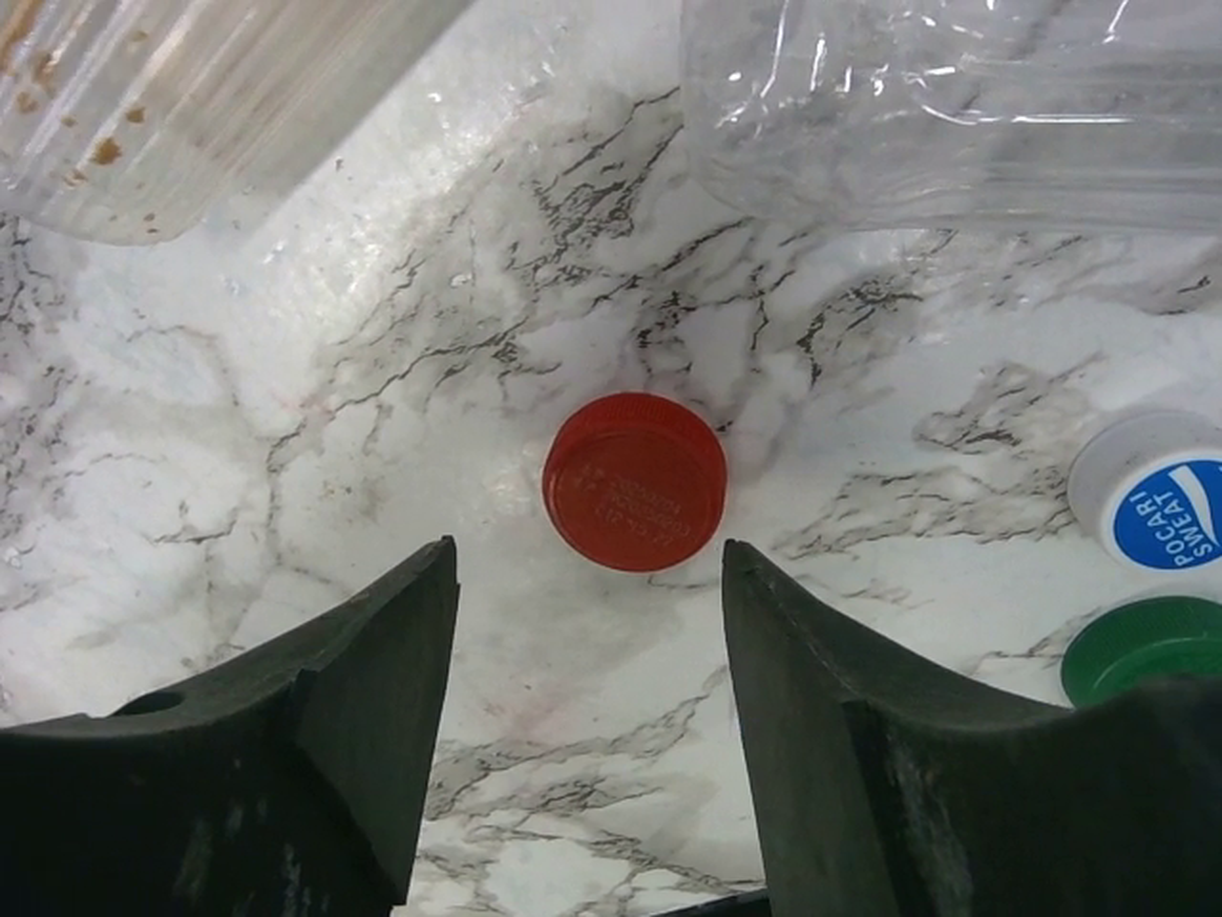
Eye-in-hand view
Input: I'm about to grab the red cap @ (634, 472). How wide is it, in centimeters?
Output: I'd put it at 4 centimeters.
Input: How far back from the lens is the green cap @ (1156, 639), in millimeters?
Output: About 161 millimeters.
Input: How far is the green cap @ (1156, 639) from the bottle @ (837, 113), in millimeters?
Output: Roughly 131 millimeters.
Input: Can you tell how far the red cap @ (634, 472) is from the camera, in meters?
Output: Maybe 0.16 meters.
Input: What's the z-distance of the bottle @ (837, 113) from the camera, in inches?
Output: About 5 inches from the camera.
